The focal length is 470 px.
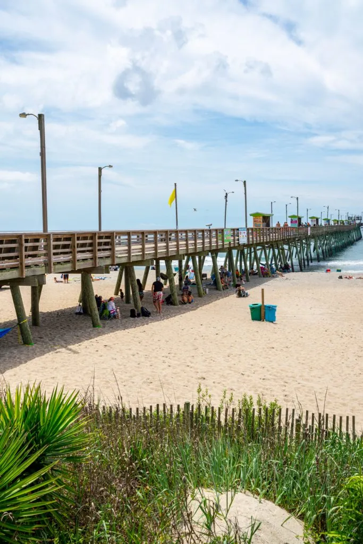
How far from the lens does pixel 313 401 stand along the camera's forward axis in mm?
8797

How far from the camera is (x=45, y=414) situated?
3.62 meters

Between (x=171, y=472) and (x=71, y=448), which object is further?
(x=171, y=472)

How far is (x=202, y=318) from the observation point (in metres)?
17.3

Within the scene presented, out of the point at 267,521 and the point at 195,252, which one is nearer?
the point at 267,521

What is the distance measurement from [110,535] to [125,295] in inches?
688

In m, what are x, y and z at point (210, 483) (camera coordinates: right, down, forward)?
(0.26, 1.90, 4.24)

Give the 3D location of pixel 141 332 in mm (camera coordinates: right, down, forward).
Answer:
(-1262, 1885, 14703)

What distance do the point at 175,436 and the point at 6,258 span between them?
8.83 m

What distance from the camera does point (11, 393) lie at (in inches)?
334

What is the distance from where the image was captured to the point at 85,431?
206 inches

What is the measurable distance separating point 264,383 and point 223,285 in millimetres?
17449

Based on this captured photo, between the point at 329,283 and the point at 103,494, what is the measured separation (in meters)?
28.1

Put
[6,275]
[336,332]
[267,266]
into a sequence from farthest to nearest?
[267,266] > [336,332] > [6,275]

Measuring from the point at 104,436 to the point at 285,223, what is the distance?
52.4 m

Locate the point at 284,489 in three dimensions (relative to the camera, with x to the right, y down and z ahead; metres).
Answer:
(0.92, 1.93, 4.19)

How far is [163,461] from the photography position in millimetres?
4492

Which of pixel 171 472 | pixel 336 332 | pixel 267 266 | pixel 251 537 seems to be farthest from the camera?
pixel 267 266

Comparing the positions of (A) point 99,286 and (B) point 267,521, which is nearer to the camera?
(B) point 267,521

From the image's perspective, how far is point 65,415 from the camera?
11.9 feet

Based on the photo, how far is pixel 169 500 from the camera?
3932mm

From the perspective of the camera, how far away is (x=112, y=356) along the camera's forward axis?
11.8m

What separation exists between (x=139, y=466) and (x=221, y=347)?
8.33m
